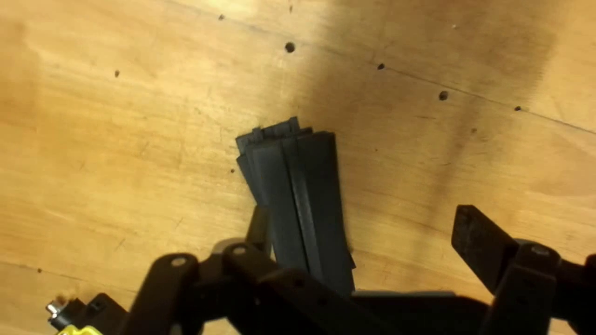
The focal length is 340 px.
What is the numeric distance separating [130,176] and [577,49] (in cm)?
45.5

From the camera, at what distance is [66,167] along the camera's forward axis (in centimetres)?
34.8

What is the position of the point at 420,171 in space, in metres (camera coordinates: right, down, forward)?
(0.126, 0.002, 0.353)

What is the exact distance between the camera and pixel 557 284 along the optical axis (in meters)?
0.095

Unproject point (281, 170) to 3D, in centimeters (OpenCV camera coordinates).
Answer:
(-1.6, 0.0, 30.8)

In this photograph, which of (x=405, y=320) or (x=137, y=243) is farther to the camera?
(x=137, y=243)

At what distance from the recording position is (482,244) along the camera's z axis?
135mm

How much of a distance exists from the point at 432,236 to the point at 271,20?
0.277m

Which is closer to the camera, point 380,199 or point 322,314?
point 322,314

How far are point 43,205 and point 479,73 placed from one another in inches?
18.15

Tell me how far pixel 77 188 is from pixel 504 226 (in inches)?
17.82

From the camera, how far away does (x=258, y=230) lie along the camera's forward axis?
13.1cm

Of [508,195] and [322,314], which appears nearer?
[322,314]

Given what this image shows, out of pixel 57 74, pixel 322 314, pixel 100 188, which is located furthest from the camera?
pixel 100 188

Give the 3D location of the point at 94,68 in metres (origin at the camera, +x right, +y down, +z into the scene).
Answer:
(-0.194, -0.096, 0.325)

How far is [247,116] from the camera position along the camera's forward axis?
1.109 feet

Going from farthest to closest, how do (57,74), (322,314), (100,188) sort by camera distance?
(100,188) > (57,74) > (322,314)

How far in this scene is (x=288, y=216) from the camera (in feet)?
1.060

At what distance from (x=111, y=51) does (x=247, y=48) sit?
12.8 centimetres

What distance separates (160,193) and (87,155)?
0.265ft

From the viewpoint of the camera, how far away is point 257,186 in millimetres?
322

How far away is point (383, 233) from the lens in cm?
36.9

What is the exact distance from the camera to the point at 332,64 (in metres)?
0.327
